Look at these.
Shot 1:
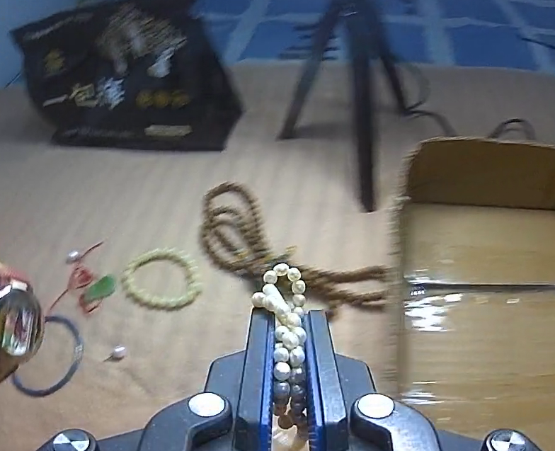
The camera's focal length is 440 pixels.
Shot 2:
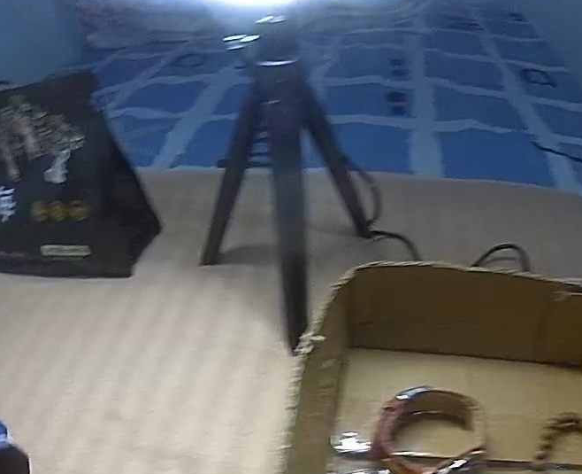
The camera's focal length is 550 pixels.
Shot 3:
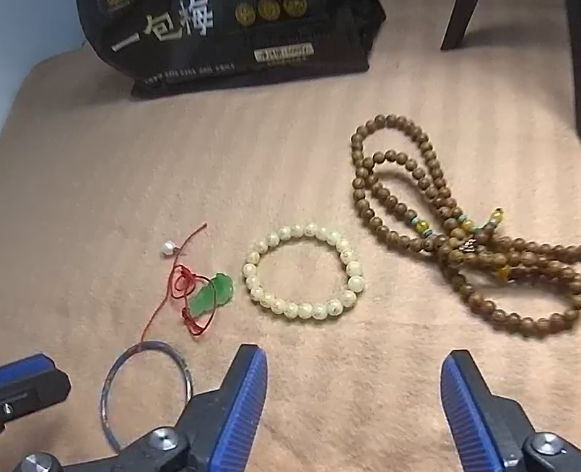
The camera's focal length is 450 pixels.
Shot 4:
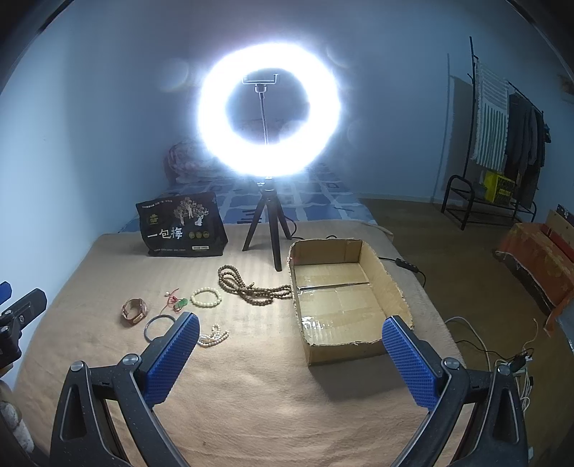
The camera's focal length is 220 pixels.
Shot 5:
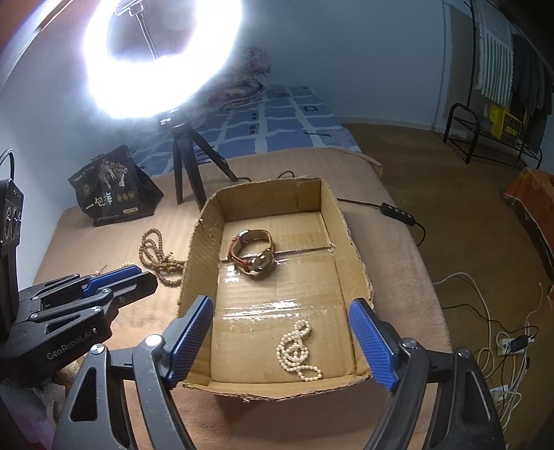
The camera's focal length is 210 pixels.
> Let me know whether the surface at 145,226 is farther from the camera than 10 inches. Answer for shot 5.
Yep.
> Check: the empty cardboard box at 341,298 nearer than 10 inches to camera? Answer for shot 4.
Nope.
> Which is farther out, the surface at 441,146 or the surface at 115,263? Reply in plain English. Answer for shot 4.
Comparing the surface at 115,263 and the surface at 441,146, the more distant object is the surface at 441,146.
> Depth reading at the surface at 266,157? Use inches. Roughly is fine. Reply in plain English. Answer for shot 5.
The surface at 266,157 appears at a camera distance of 18 inches.
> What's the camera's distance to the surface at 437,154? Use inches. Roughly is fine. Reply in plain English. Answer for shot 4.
The scene depth at the surface at 437,154 is 62 inches.
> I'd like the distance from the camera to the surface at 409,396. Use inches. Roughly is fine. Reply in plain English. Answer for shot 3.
The surface at 409,396 has a depth from the camera of 7 inches.
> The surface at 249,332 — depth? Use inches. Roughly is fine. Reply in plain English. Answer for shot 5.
Judging by eye, the surface at 249,332 is 9 inches from the camera.
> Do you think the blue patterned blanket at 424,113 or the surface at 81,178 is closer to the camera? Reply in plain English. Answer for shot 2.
Of the surface at 81,178 and the blue patterned blanket at 424,113, the one nearer the lens is the surface at 81,178.
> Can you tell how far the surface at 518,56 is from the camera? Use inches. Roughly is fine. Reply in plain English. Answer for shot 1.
Seen from the camera, the surface at 518,56 lies at a depth of 19 inches.
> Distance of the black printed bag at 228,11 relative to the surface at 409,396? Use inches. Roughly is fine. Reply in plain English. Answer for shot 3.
The distance of the surface at 409,396 from the black printed bag at 228,11 is about 11 inches.
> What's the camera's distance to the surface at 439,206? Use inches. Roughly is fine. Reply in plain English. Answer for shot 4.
The surface at 439,206 has a depth from the camera of 70 inches.
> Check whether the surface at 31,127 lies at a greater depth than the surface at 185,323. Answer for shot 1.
Yep.
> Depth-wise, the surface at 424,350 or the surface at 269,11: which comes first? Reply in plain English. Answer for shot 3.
Weighing the surface at 424,350 against the surface at 269,11 for camera distance, the nearer is the surface at 424,350.
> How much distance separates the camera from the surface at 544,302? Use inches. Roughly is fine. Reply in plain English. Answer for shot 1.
The surface at 544,302 has a depth from the camera of 10 inches.
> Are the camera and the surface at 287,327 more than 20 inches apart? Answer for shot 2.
Nope.
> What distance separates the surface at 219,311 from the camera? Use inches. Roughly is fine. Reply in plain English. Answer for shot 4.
Seen from the camera, the surface at 219,311 lies at a depth of 15 inches.
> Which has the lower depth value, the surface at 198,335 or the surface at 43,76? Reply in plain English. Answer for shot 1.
In the comparison between the surface at 198,335 and the surface at 43,76, the closer to the camera is the surface at 198,335.
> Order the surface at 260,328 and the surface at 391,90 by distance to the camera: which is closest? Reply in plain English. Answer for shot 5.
Measured from the camera, the closer of the surface at 260,328 and the surface at 391,90 is the surface at 260,328.
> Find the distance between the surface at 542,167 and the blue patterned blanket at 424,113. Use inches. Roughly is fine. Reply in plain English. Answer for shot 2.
Going straight from the surface at 542,167 to the blue patterned blanket at 424,113 covers 7 inches.
